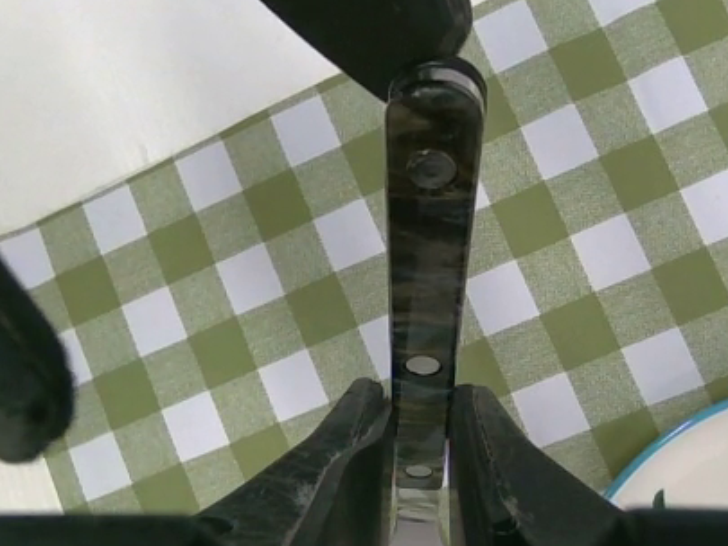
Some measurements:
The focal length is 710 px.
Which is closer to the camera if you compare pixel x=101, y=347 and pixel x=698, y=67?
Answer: That's pixel x=698, y=67.
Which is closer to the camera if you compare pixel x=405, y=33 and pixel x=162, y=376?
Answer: That's pixel x=405, y=33.
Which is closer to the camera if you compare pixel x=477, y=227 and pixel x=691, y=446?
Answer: That's pixel x=691, y=446.
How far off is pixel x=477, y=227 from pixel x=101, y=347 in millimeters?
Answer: Just about 175 mm.
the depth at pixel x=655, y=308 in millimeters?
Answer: Depth: 271 mm.
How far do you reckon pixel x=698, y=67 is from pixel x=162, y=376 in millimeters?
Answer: Looks like 261 mm.
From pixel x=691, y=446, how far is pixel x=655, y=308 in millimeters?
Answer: My estimate is 55 mm.
